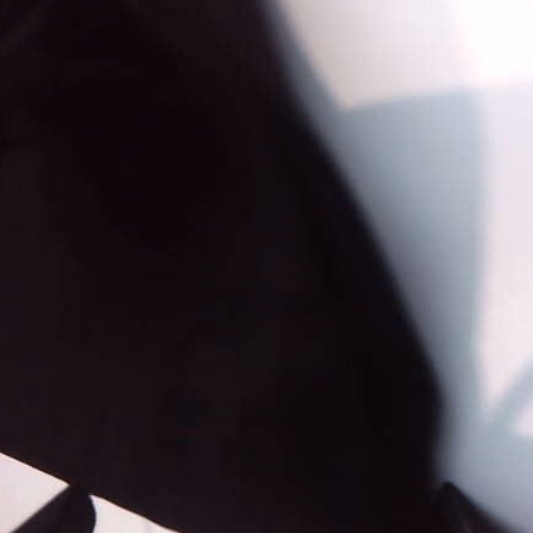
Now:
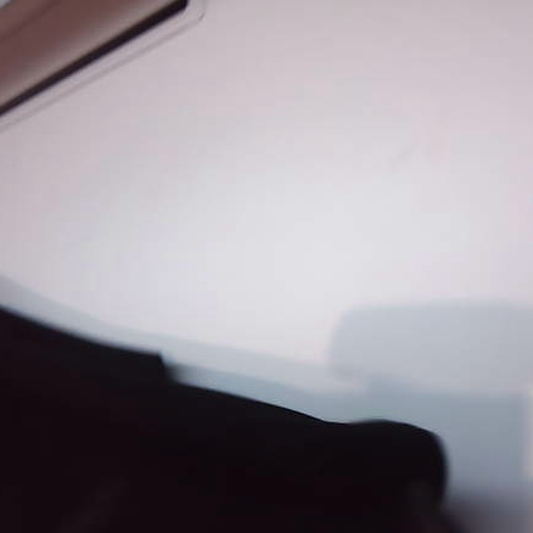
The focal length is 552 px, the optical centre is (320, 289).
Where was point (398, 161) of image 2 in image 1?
out of view
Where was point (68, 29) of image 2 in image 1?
out of view
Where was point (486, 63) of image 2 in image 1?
out of view
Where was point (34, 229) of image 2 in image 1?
out of view
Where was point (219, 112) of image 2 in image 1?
out of view
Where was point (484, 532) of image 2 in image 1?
on the gripper
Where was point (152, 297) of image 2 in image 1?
out of view
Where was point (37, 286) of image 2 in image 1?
out of view
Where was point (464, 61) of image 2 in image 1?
out of view
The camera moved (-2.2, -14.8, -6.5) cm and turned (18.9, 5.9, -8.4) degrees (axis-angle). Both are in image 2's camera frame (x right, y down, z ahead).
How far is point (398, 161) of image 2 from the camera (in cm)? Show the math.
Same point in image 1: out of view, so can't triangulate
Estimated depth ≈ 24.1 cm
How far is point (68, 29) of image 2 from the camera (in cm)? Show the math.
Same point in image 1: out of view, so can't triangulate
Estimated depth ≈ 44.9 cm
